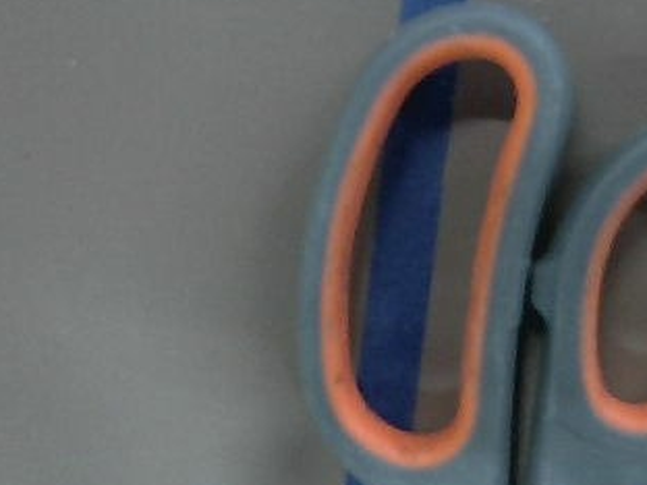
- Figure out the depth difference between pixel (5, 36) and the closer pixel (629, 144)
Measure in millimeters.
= 23
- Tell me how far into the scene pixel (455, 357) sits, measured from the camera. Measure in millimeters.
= 151
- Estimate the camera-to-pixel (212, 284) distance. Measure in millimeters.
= 158
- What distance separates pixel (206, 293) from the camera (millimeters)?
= 158
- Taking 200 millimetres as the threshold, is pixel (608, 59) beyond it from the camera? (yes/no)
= No.
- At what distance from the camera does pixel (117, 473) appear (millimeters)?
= 164
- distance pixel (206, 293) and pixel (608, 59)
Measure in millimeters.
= 73
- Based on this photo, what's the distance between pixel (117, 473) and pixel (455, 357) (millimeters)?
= 61
